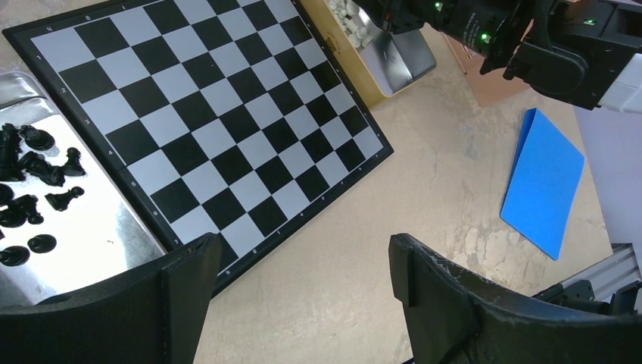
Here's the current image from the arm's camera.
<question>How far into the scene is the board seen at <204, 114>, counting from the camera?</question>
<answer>Looking through the camera, the board seen at <204, 114> is about 0.323 meters away.</answer>
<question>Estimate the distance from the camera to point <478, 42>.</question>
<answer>Point <478, 42> lies at roughly 0.292 meters from the camera.</answer>
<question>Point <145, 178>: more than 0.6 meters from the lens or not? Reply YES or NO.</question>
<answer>NO.</answer>
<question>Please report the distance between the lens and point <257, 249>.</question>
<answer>The camera's distance to point <257, 249> comes out to 0.325 meters.</answer>
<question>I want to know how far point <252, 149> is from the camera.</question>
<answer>Measured from the camera, point <252, 149> is 0.339 meters away.</answer>
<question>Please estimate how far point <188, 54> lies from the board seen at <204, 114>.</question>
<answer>The distance separating point <188, 54> and the board seen at <204, 114> is roughly 0.063 meters.</answer>
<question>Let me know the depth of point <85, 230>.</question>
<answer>By my estimate, point <85, 230> is 0.276 meters from the camera.</answer>
